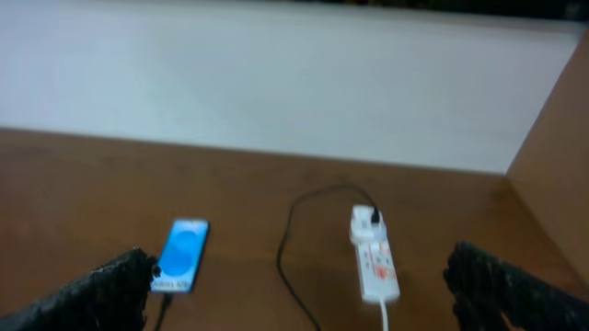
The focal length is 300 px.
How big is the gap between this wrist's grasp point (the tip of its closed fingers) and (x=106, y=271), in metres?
0.052

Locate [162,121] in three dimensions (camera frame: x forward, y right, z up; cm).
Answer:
(80.3, -34.9, 11.6)

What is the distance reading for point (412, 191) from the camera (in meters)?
0.749

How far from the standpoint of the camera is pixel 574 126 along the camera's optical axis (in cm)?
62.5

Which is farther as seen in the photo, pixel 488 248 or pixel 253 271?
pixel 488 248

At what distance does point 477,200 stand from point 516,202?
10.4 cm

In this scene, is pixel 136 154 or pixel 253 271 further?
pixel 136 154

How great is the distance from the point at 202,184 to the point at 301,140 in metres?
0.279

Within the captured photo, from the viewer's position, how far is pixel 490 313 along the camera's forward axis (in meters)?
0.069

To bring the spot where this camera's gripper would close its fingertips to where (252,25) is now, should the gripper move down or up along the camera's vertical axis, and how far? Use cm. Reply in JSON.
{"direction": "up", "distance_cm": 33.5}

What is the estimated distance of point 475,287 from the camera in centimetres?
7.5

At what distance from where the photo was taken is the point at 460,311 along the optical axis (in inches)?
3.26

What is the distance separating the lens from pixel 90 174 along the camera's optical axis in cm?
73.1

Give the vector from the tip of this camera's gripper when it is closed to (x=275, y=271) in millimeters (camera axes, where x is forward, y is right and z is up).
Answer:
(462, -30, -165)

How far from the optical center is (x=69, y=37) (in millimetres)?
684

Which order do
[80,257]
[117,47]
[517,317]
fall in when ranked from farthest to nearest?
[117,47]
[80,257]
[517,317]

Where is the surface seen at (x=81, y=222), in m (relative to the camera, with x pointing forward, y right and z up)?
(0.616, -0.437, -0.121)

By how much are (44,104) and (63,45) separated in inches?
7.95

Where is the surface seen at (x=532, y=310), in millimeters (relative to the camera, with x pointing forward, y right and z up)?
(61, 50, -30)

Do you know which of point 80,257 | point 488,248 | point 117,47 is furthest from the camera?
point 117,47

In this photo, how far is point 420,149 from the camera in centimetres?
79.8

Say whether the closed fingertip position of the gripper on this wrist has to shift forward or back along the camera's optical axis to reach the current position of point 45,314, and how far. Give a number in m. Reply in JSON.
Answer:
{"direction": "back", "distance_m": 0.033}

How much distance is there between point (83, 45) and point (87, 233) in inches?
17.22

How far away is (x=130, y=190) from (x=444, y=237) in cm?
71.6

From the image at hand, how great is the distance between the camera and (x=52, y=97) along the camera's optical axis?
78.3cm

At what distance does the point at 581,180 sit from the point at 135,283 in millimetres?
817

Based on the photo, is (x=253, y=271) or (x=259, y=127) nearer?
(x=253, y=271)
